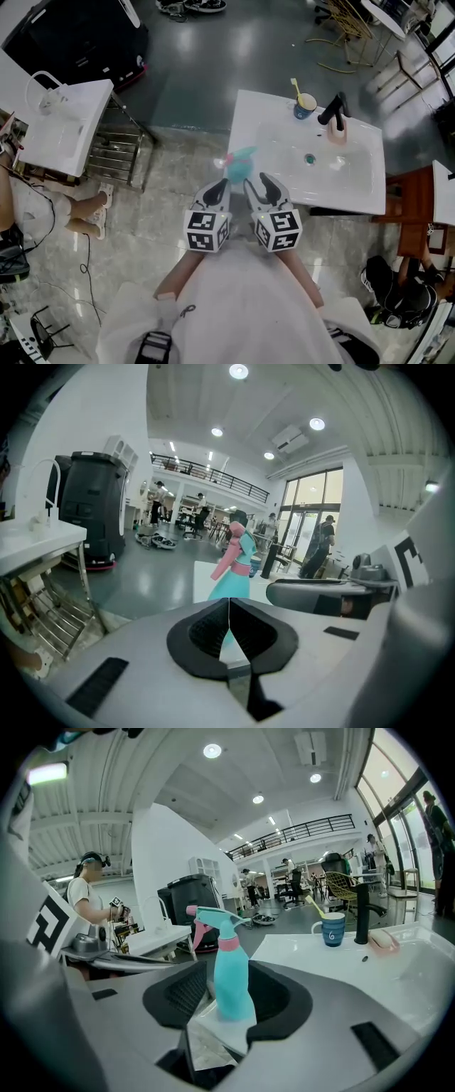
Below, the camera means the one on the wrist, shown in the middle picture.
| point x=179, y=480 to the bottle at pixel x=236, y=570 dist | 5.96 m |
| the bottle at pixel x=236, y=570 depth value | 0.16 m |
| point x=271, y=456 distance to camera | 4.11 m |
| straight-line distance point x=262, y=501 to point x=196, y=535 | 4.63 m |
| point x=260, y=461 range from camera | 4.84 m |
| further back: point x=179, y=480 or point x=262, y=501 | Point x=262, y=501 |
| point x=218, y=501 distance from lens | 5.59 m |
